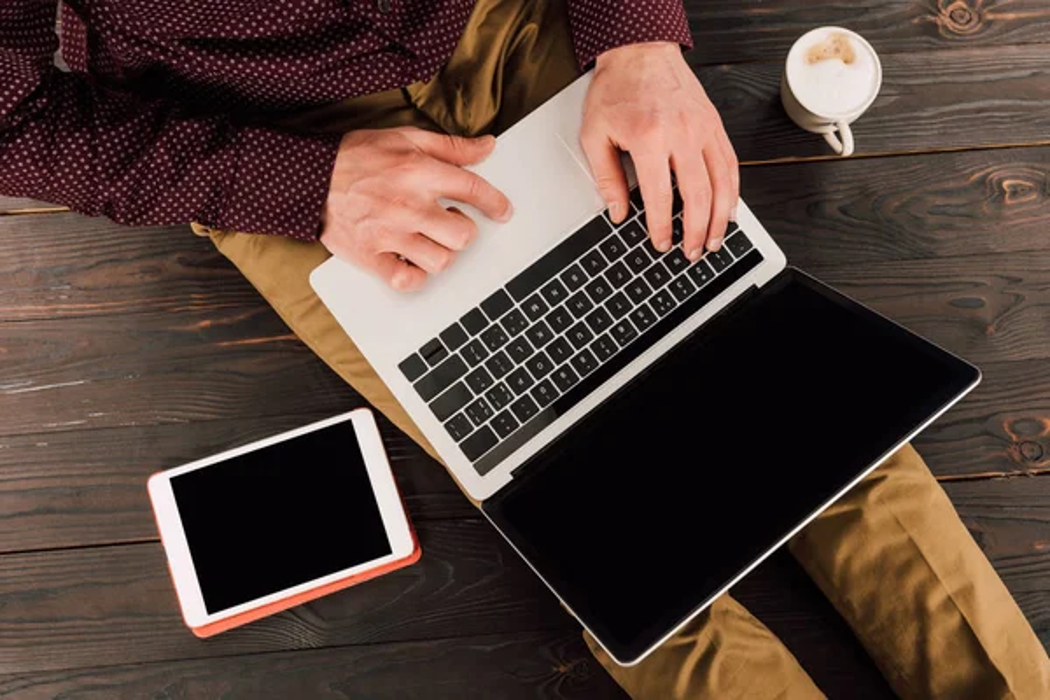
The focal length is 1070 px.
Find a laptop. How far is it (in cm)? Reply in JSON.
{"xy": [637, 389], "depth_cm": 79.5}
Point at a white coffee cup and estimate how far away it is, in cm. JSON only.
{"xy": [830, 83], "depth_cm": 92.4}
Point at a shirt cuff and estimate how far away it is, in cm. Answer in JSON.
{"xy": [280, 182], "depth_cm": 79.0}
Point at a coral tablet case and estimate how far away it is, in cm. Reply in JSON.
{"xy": [294, 597], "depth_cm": 90.8}
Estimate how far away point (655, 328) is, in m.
0.802
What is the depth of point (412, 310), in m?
0.784
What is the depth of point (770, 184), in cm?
99.0
